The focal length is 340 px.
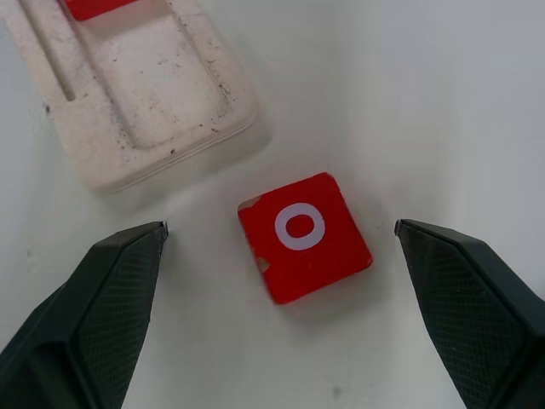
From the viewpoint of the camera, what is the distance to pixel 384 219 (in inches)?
4.37

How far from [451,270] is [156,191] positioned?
8.8 centimetres

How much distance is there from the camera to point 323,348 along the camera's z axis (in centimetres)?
9.8

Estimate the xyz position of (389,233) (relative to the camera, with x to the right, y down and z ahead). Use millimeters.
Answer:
(40, 10, 110)

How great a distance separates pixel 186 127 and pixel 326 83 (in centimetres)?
5.5

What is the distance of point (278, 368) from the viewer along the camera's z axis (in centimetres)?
9.6

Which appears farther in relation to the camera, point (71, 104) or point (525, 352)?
point (71, 104)

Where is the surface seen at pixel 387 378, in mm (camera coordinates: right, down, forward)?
(35, 50, 97)

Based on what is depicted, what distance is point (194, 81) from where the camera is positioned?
0.112 meters

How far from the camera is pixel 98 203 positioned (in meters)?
0.109

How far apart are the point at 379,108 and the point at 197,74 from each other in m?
0.066

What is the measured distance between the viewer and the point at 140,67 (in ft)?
0.374

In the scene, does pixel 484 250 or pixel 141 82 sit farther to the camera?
pixel 141 82

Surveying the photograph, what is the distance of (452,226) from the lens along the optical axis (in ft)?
0.368

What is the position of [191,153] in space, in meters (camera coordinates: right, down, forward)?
(-0.025, -0.017, 0.110)

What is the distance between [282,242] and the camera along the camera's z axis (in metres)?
0.098

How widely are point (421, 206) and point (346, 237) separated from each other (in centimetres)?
3.3

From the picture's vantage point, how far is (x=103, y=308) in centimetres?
6.3

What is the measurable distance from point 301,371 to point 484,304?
0.176 feet

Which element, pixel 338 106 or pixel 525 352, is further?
pixel 338 106

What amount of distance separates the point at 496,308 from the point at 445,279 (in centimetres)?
1.5
